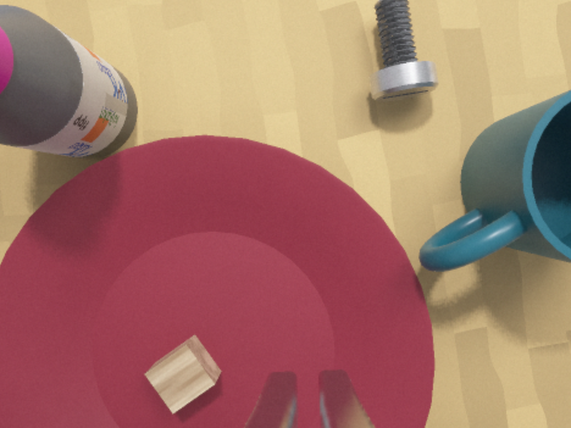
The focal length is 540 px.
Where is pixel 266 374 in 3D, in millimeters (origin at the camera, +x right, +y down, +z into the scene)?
(-9, 78, 261)

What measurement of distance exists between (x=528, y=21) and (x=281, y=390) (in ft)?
0.704

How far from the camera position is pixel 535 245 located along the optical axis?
0.201 meters

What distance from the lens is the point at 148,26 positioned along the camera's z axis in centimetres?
26.3

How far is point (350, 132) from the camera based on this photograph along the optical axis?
0.260 metres

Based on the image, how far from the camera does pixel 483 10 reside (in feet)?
0.838

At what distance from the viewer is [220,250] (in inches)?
10.25

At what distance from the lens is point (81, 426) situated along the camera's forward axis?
10.27 inches

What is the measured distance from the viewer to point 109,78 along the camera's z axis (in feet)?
0.754

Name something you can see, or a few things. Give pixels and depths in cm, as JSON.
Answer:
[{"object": "block", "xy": [183, 373], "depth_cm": 24.4}, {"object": "bolt", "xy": [399, 55], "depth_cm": 23.7}, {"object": "plate", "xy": [215, 278], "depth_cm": 26.1}, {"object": "bottle", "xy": [20, 81], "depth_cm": 17.6}]

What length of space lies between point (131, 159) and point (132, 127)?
0.083ft

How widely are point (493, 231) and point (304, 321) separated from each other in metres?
0.105

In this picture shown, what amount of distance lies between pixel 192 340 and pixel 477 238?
0.138m

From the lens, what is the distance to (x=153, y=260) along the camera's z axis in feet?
0.859

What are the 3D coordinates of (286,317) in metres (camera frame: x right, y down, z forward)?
(0.000, 0.050, 0.260)
